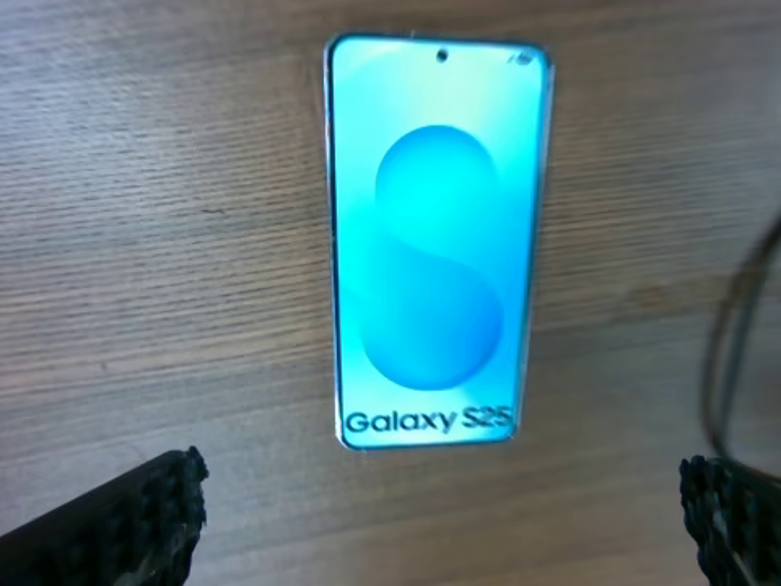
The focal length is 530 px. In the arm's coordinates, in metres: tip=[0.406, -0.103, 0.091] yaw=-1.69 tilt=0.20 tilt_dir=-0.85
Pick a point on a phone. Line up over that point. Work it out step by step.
Phone: pixel (436, 100)
Going straight down, the gripper lands at: (414, 308)
Gap right in the image ≈ 0.008 m
Gap up in the image ≈ 0.068 m
Image right, in the arm's axes = (cos(yaw), sin(yaw)) = (cos(-1.69), sin(-1.69)) = (-0.119, -0.993)
Image up, in the arm's axes = (-sin(yaw), cos(yaw)) = (0.993, -0.119)
Move = gap right × image right + gap up × image up = 0.008 × (-0.119, -0.993) + 0.068 × (0.993, -0.119) = (0.067, -0.016) m
Target = tip + move = (0.406, -0.103) + (0.067, -0.016) = (0.473, -0.119) m
Length of the move = √(0.067² + (-0.016)²) = 0.069 m
Already lined up (within 0.02 m)? 0.069 ≥ 0.02, so no
